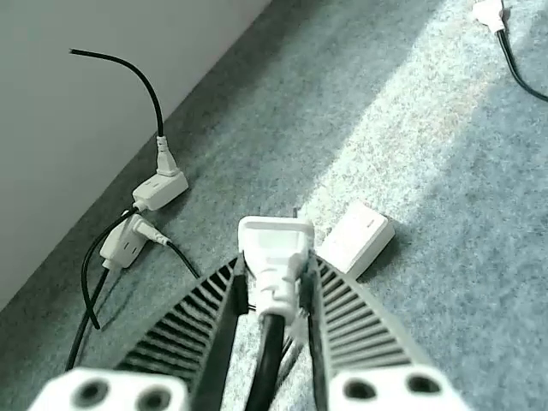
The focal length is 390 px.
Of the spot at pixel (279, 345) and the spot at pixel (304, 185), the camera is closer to the spot at pixel (279, 345).
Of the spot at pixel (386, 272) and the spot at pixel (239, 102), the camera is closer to the spot at pixel (386, 272).
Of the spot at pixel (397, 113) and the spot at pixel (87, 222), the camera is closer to the spot at pixel (397, 113).
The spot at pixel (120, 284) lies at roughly 14.5 inches from the camera.
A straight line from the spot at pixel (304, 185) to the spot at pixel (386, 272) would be 4.4 inches long.
